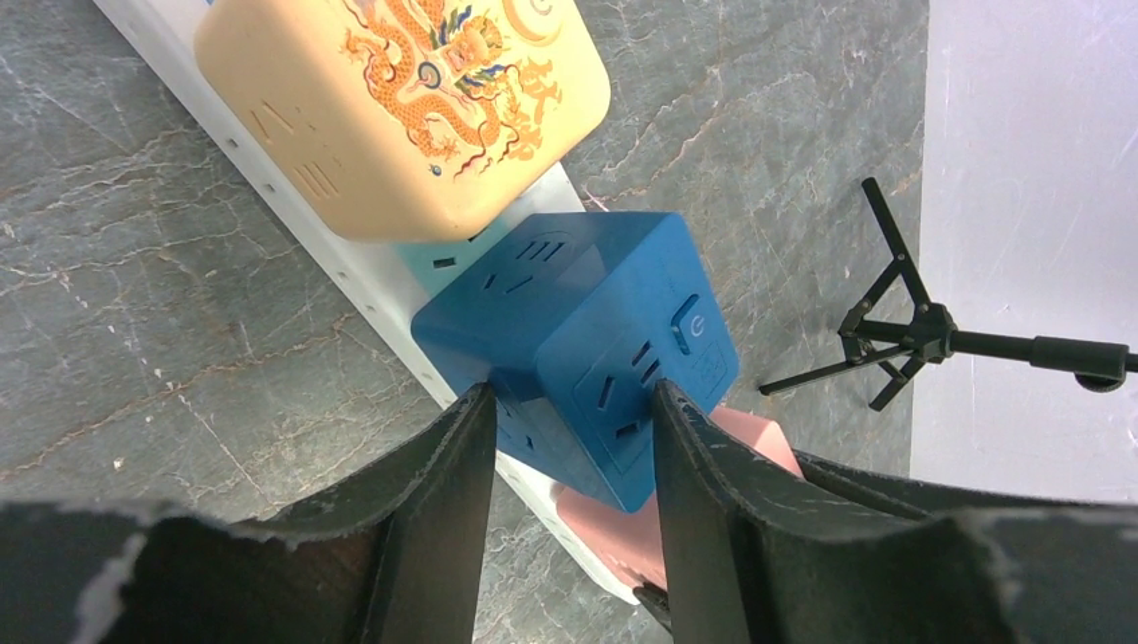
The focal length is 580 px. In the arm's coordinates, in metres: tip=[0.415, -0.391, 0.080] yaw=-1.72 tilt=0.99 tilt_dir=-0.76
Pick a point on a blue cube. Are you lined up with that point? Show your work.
Blue cube: pixel (579, 315)
Where the gripper would land if lowered straight down: (570, 396)
Error right in the picture ≈ -0.010 m
Error up in the picture ≈ 0.023 m
Picture right, in the arm's axes = (cos(yaw), sin(yaw)) = (cos(-1.72), sin(-1.72)) = (-0.149, -0.989)
Picture up, in the arm's axes = (-sin(yaw), cos(yaw)) = (0.989, -0.149)
Move = error right × picture right + error up × picture up = -0.010 × (-0.149, -0.989) + 0.023 × (0.989, -0.149) = (0.024, 0.006) m
New position = tip + move = (0.415, -0.391) + (0.024, 0.006) = (0.439, -0.385) m
Distance to move = √(0.024² + 0.006²) = 0.025 m
Lined up (within 0.02 m)? 0.025 ≥ 0.02, so no
